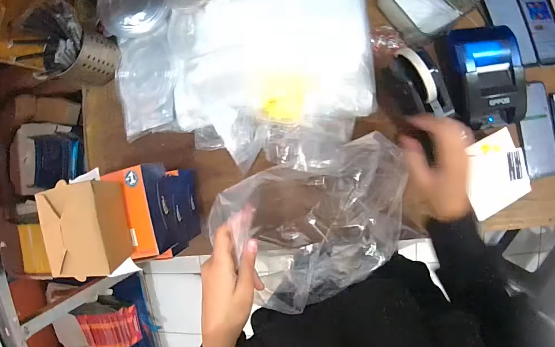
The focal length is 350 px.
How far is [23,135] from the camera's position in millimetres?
1200

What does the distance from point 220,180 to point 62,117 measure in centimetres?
116.0

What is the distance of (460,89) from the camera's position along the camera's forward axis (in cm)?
44.2

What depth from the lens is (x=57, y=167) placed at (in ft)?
3.788

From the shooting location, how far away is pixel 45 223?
335 mm

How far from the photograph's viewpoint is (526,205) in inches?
19.27

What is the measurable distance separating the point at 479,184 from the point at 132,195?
1.532 ft

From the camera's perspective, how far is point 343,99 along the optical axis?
50.0cm

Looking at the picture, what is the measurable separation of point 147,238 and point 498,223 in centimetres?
54.1

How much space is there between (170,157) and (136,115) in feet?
0.327

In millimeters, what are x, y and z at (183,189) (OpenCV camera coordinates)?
(-141, 22, 512)

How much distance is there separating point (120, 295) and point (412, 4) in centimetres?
144.6

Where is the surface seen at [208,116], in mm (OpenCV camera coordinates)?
(-105, -89, 521)

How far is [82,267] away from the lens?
33.0 centimetres

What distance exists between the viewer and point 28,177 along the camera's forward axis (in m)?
1.148

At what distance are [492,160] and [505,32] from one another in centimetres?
19.9

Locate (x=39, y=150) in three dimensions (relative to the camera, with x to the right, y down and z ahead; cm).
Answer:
(-93.7, -12.3, 113.5)

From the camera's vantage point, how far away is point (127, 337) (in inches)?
48.66
